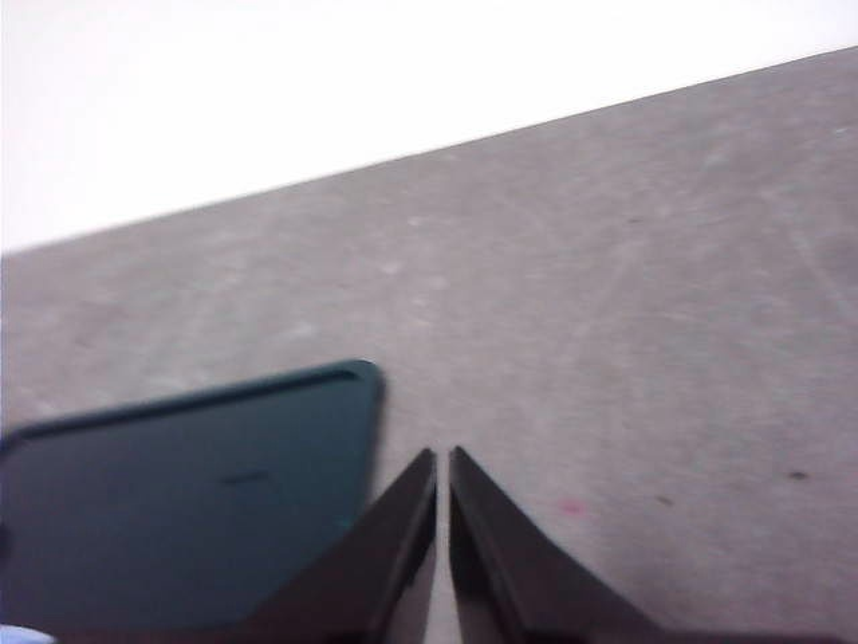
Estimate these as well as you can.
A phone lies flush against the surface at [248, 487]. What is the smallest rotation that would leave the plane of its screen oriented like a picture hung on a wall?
88 degrees.
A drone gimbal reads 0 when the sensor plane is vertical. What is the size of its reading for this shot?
32 degrees.
